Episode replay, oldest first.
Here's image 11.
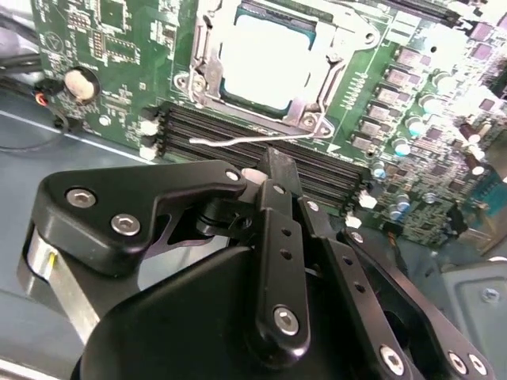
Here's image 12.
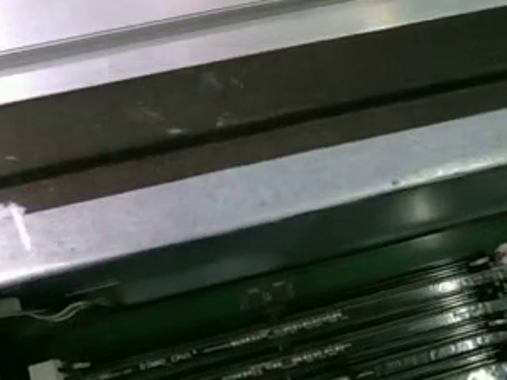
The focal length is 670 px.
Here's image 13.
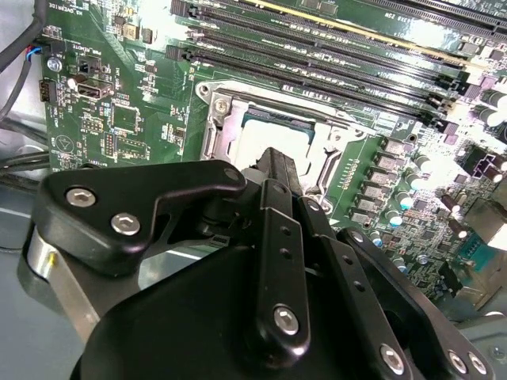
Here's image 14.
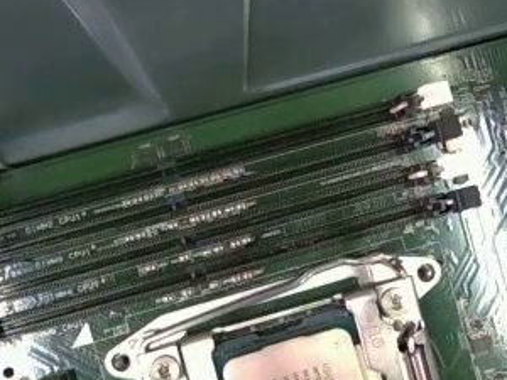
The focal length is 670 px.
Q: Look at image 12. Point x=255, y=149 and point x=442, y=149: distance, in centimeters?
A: 2.1 centimeters.
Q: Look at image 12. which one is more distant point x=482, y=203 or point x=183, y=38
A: Point x=183, y=38.
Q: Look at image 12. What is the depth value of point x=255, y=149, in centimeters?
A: 7.3 centimeters.
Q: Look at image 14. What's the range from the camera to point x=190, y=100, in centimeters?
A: 18.0 centimeters.
